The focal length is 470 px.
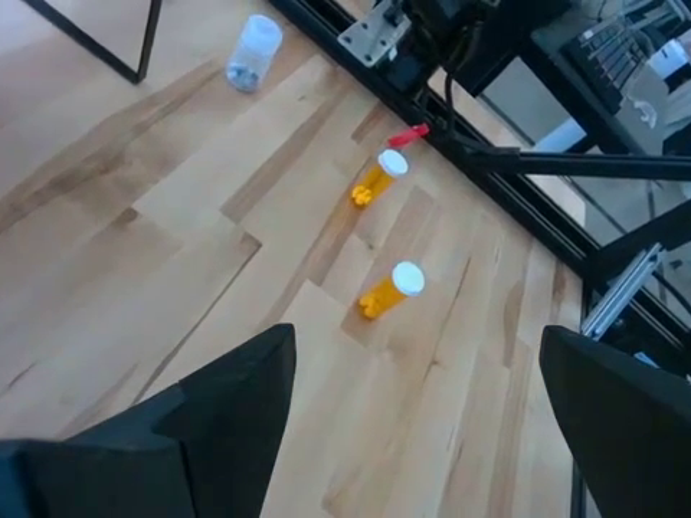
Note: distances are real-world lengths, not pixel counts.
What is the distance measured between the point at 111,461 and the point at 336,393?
0.309 metres

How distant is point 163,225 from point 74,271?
0.066 metres

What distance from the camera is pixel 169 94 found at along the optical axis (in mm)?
396

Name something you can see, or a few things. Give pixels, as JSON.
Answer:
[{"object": "clear bottle", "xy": [252, 51]}]

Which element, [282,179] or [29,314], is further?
[282,179]

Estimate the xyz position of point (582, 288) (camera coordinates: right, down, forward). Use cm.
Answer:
(31.6, 3.9, 59.9)

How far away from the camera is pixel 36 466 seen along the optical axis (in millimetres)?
38

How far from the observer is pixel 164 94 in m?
0.393

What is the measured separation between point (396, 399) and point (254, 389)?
12.06 inches

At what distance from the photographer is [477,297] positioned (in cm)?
47.7

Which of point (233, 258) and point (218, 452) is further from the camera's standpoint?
point (233, 258)

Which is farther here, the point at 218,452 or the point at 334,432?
the point at 334,432

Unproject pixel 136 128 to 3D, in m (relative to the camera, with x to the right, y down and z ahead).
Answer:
(-0.158, -0.098, 0.364)

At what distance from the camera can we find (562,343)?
9.2 cm

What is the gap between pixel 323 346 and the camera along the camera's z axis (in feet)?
1.173

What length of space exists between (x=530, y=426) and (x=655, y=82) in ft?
3.609

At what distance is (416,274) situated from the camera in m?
0.357

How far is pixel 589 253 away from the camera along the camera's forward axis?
1.998ft
